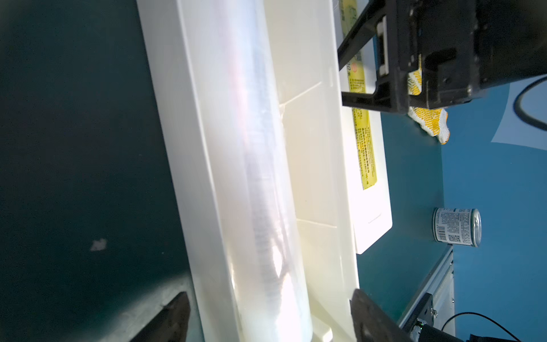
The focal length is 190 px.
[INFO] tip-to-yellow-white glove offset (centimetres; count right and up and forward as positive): (30, 2, 31)
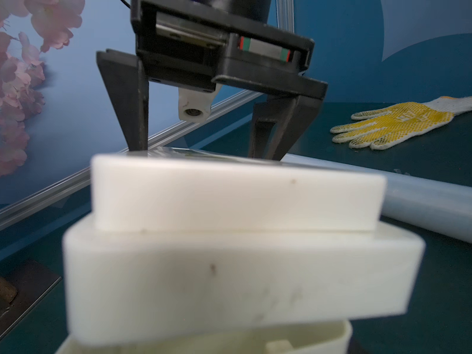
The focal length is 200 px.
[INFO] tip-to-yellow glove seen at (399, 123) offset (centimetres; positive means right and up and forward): (32, 3, 28)
